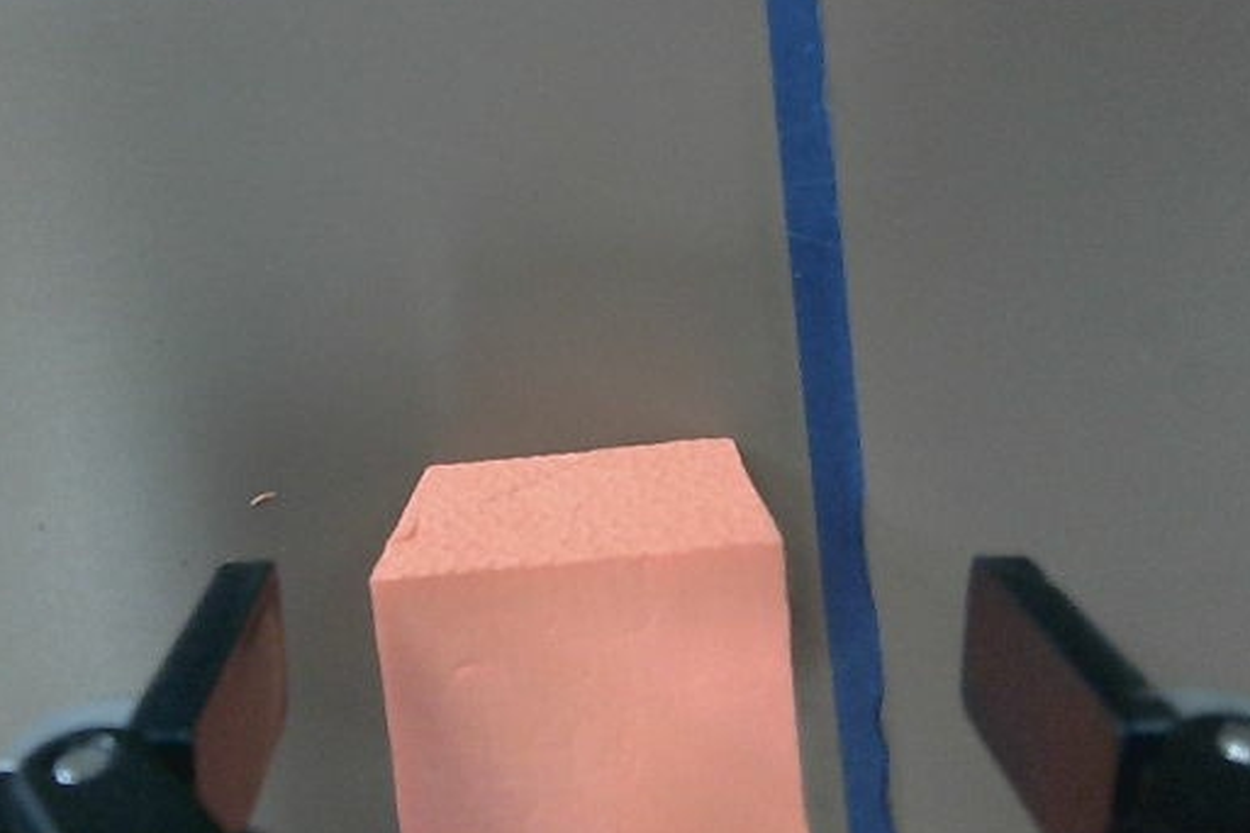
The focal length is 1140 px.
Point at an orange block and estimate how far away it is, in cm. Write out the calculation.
Pixel: (581, 619)
Endpoints: (389, 704), (789, 666)
Size in pixels = sqrt((789 - 389)**2 + (704 - 666)**2) = 402 px
True size ~ 5.7 cm
Depth = focal length * true size / size in pixels = 1140 * 5.7 / 402 = 16.2 cm
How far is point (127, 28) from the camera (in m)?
0.210
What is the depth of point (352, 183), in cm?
21.2
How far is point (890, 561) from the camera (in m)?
0.218
